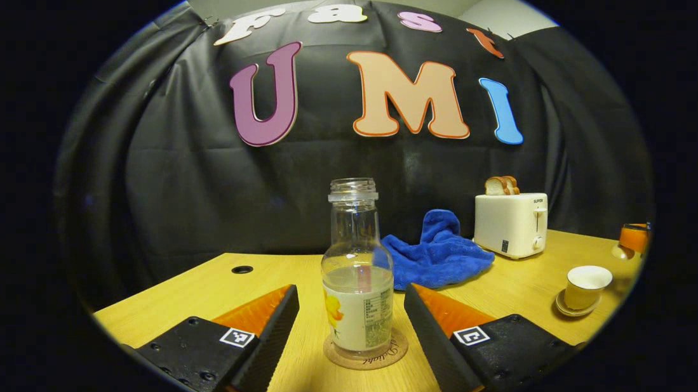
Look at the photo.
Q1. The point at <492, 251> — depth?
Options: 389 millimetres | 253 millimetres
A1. 389 millimetres

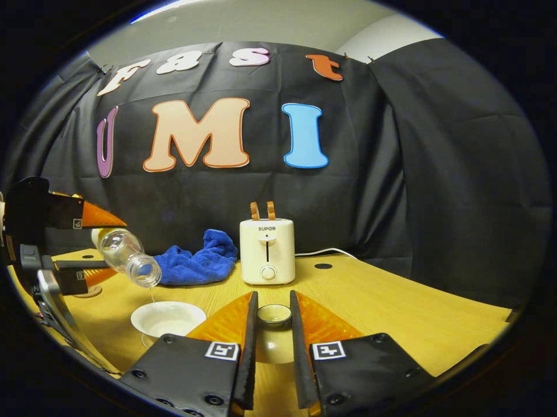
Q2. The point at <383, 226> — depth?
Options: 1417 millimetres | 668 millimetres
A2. 668 millimetres

